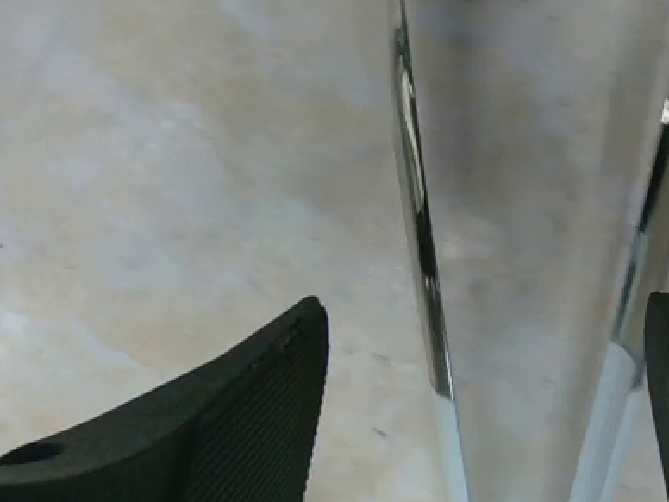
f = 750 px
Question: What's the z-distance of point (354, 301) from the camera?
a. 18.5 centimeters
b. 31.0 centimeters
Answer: a. 18.5 centimeters

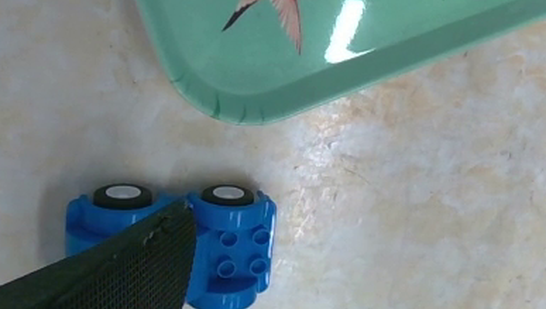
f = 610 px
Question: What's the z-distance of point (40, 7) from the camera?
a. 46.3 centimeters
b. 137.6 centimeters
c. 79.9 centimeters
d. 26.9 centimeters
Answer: d. 26.9 centimeters

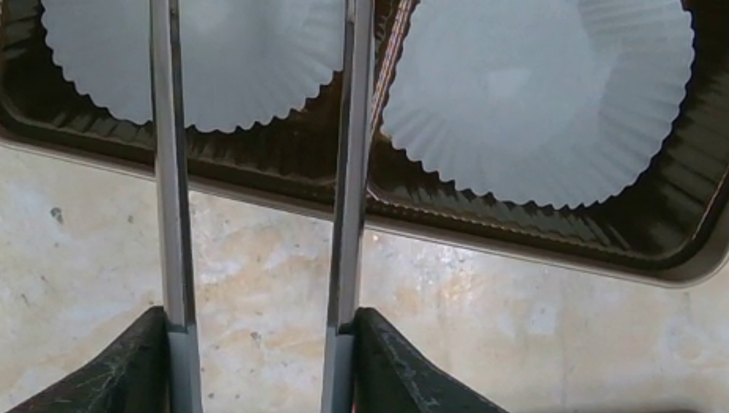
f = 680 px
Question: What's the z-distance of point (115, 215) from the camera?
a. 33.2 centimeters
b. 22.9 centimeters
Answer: b. 22.9 centimeters

